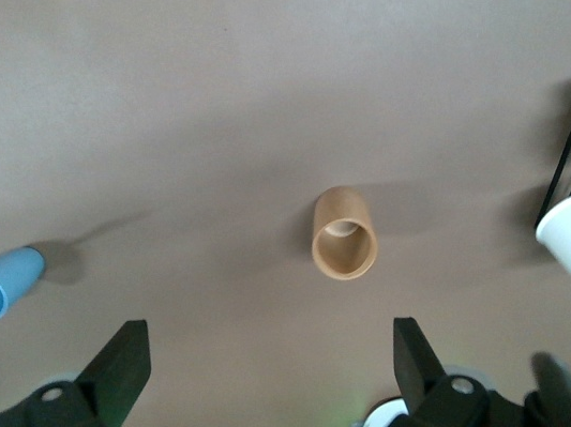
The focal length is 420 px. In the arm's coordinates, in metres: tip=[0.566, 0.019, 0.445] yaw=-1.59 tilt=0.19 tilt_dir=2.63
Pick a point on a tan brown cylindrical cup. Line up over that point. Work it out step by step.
Tan brown cylindrical cup: at (345, 242)
Where the gripper would land: (317, 125)
Error right in the image ~ 0.043 m
Error up in the image ~ -0.165 m
Image right, in the arm's axes = (cos(yaw), sin(yaw)) = (cos(-1.59), sin(-1.59)) = (-0.019, -1.000)
Image up, in the arm's axes = (-sin(yaw), cos(yaw)) = (1.000, -0.019)
Move = error right * image right + error up * image up = 0.043 * (-0.019, -1.000) + (-0.165) * (1.000, -0.019) = (-0.166, -0.040) m
Target = tip + move = (0.566, 0.019) + (-0.166, -0.040) = (0.400, -0.021) m
Distance to move = sqrt((-0.166)**2 + (-0.040)**2) = 0.171 m
Lined up to begin with (within 0.02 m)? 0.171 >= 0.02, so no
